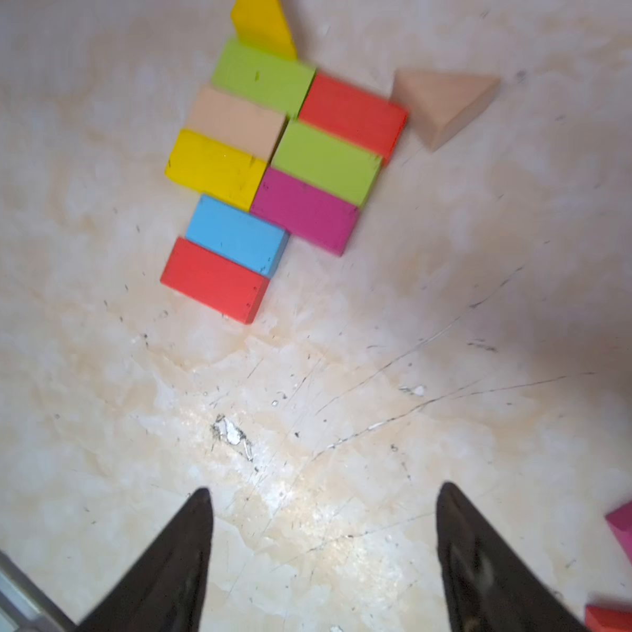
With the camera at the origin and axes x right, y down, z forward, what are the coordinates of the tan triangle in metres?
(0.069, -0.103, 0.189)
